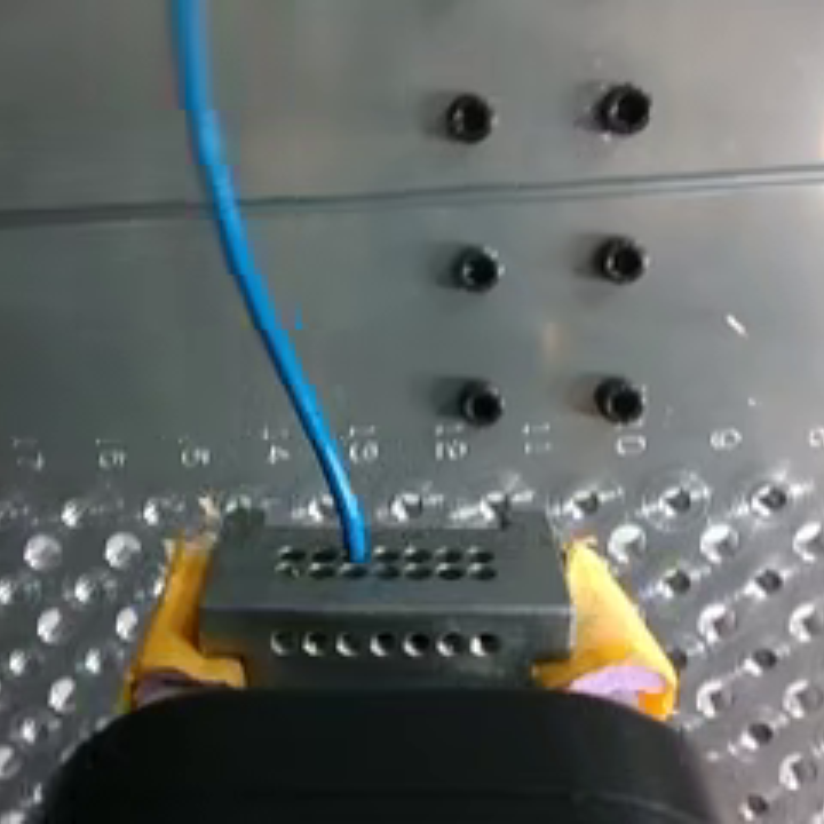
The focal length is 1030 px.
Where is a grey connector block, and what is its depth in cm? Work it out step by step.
Location: (437, 616)
Endpoints: (204, 599), (568, 599)
Apparent size = 568 - 204 = 364 px
Physical size: about 4.3 cm
Distance from the camera = focal length * physical size / apparent size = 1030 * 4.3 / 364 = 12.2 cm
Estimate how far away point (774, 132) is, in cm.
20.7
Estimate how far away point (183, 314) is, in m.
0.23
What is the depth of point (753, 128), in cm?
20.8
